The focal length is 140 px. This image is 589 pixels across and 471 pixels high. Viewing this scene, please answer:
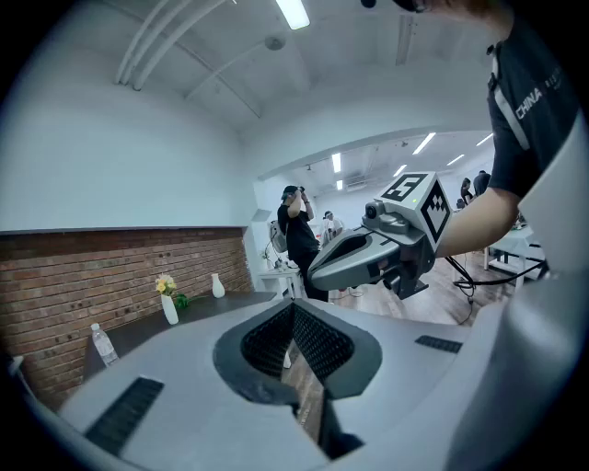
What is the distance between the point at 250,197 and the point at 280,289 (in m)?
1.584

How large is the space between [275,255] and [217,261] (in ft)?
2.628

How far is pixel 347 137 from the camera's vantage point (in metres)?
1.493

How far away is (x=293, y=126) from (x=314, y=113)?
0.355m

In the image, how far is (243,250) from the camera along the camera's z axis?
194.2 cm

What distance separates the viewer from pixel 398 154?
3.346 meters

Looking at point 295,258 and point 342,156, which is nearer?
point 295,258

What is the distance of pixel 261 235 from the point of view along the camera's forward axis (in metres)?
2.108

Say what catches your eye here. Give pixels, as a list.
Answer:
- vase [168, 310]

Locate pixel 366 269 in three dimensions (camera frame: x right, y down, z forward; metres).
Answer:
(0.075, 0.038, 0.133)

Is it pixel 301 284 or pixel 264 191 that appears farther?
pixel 264 191

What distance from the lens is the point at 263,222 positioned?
7.301 feet

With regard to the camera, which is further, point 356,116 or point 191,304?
point 356,116

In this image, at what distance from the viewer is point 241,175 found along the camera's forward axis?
78.49 inches

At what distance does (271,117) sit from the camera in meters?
1.817

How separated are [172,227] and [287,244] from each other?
121.0cm

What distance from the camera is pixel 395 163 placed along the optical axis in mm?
3868

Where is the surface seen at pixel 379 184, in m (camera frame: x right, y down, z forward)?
(3.346, -1.919, 4.802)
